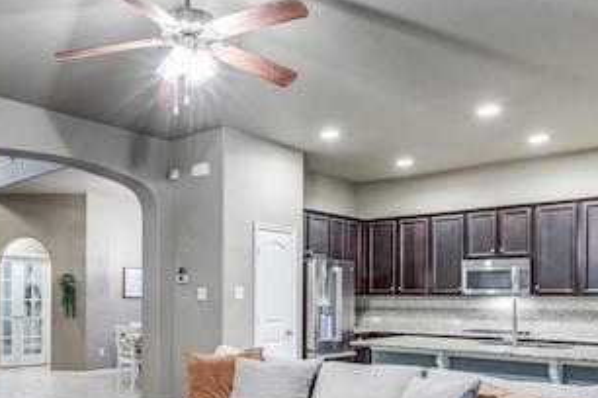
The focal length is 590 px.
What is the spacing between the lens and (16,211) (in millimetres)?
9391

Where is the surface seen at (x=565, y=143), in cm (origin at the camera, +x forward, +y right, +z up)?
(699, 274, 53)

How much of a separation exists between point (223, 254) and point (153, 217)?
1030mm

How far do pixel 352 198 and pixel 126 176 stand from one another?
3918mm

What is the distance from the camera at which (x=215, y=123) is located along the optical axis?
5.85 m

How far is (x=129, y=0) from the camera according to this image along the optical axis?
8.41 ft

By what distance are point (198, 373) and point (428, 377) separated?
141 centimetres

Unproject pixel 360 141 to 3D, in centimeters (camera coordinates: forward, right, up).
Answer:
(661, 60, 58)

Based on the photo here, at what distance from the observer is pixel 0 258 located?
9.29 meters

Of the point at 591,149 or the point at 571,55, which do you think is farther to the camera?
the point at 591,149

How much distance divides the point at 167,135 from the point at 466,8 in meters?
3.37

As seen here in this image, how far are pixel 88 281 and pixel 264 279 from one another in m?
4.53

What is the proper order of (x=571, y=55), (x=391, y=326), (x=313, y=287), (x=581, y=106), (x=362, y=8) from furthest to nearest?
(x=391, y=326)
(x=313, y=287)
(x=581, y=106)
(x=571, y=55)
(x=362, y=8)

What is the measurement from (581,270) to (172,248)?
14.5ft

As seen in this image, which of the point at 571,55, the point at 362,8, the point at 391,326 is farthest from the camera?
the point at 391,326

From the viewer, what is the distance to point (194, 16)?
9.46ft

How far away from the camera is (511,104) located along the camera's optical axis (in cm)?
558

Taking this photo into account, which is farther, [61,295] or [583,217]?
[61,295]

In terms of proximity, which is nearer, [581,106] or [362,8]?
[362,8]

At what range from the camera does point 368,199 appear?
8916mm

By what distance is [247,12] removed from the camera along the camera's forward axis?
108 inches

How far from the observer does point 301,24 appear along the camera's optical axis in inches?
150

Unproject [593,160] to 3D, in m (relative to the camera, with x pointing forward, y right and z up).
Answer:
(7.28, 3.14, 0.36)
